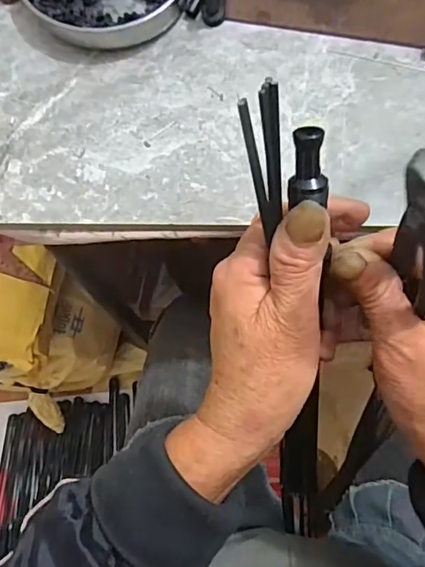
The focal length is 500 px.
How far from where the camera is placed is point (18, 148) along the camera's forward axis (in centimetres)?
39.8

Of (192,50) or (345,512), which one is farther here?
(345,512)

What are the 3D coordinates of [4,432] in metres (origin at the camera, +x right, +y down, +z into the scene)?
(-0.454, 0.328, 1.105)

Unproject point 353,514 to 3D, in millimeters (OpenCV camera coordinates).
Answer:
(144, 235, 488)

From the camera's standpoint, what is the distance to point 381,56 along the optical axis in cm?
40.6

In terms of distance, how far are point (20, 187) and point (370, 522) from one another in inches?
17.15

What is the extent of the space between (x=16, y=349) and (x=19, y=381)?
206 millimetres

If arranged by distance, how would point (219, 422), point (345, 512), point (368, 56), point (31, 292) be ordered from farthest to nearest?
point (31, 292) > point (345, 512) > point (368, 56) > point (219, 422)

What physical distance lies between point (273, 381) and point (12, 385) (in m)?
0.914

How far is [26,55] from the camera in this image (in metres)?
0.429

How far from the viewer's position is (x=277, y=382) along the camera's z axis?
0.225 metres

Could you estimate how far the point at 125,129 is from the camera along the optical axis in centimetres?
39.7

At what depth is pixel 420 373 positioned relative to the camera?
22.0 centimetres

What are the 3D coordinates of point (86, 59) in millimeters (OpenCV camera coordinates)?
(-100, -179, 422)

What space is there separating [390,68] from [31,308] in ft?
2.106

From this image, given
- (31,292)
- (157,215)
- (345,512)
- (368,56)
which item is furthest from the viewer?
(31,292)

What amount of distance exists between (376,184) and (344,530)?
0.339 m

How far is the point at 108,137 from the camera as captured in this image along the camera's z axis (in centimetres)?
39.5

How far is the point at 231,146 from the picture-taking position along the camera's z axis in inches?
15.08

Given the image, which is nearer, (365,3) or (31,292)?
(365,3)

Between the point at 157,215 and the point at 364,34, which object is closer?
the point at 157,215

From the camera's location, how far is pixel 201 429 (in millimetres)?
240

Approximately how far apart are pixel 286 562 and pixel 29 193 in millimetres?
343
